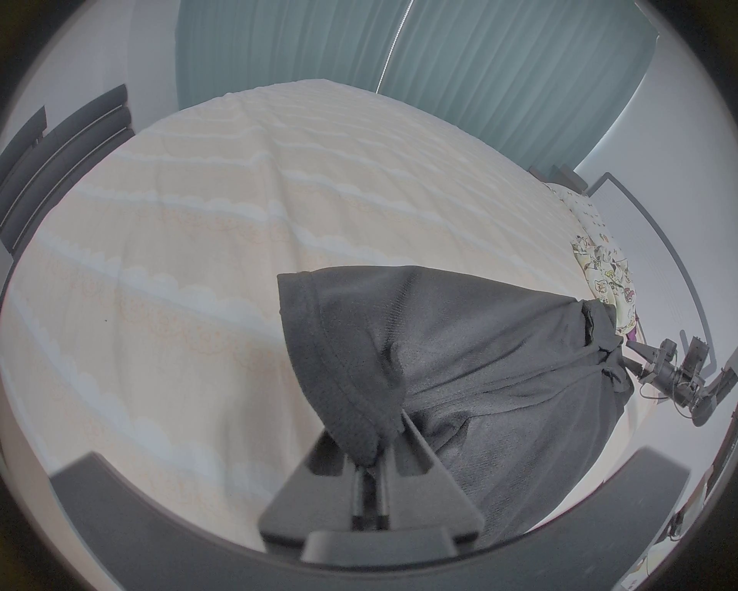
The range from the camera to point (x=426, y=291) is 14.9 cm.
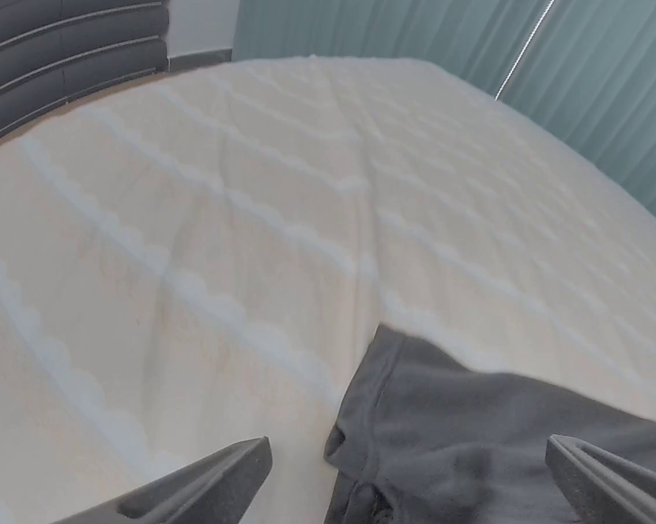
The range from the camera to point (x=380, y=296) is 18.8 cm.
